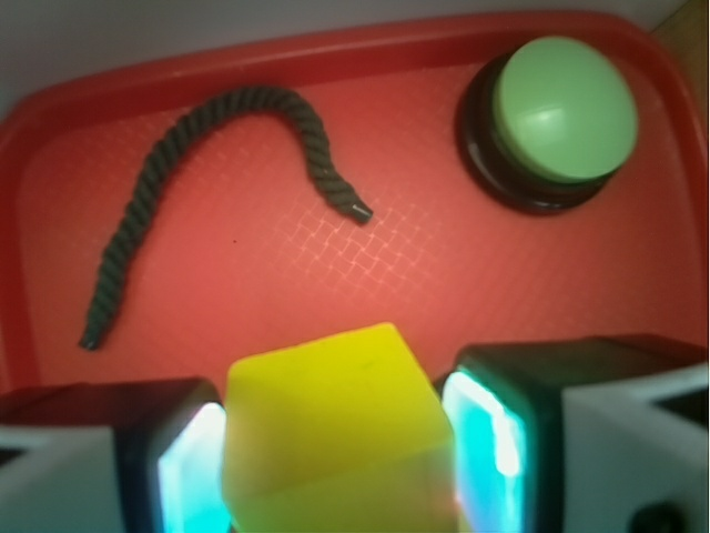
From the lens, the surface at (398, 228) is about 7.3 in away.
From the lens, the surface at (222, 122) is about 7.2 in away.
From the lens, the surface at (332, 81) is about 7.4 in away.
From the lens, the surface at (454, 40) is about 7.0 in away.
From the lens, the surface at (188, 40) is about 6.4 in away.
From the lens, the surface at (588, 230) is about 7.6 in away.
